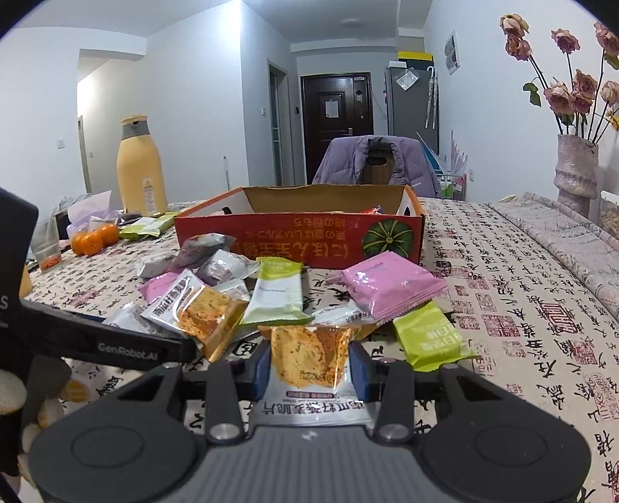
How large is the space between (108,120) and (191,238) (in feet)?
13.597

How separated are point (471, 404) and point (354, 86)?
513.5cm

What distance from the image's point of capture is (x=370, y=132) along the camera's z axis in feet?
14.109

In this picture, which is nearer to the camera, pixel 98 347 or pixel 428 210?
pixel 98 347

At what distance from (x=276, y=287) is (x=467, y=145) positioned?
6.977 feet

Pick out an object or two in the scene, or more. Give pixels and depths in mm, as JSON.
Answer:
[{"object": "smaller pink packet", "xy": [391, 286], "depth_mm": 228}, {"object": "golden biscuit", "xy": [310, 360], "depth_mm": 127}]

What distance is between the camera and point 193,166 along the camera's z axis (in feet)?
9.426

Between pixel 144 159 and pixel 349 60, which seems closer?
pixel 144 159

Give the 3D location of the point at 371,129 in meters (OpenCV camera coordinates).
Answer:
(1.008, -2.511, 4.270)

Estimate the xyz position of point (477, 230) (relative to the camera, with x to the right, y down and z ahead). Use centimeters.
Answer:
(31.7, -9.3, 47.5)

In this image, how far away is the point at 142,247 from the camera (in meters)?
0.491

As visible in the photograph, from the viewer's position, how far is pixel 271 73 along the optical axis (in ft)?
10.344

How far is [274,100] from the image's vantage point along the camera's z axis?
343.8 cm

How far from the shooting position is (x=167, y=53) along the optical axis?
2260 millimetres

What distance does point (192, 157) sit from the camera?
282.0 cm

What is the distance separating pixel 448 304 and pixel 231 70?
3153 mm

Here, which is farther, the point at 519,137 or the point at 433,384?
the point at 519,137

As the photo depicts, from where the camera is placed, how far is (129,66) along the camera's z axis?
2.358 metres
